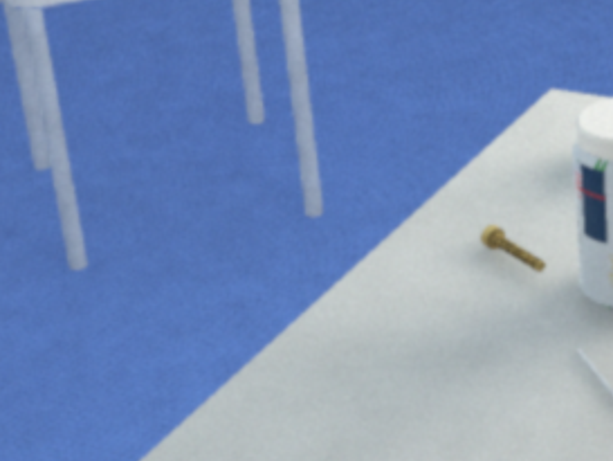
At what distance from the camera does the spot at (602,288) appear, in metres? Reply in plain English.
The spot at (602,288) lies at roughly 1.19 m from the camera.
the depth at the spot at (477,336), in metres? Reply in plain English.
The spot at (477,336) lies at roughly 1.19 m from the camera.
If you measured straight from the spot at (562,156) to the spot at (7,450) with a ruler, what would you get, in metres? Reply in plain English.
From the spot at (562,156) to the spot at (7,450) it is 1.38 m.
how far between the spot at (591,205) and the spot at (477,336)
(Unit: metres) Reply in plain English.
The actual distance between the spot at (591,205) and the spot at (477,336) is close to 0.11 m.
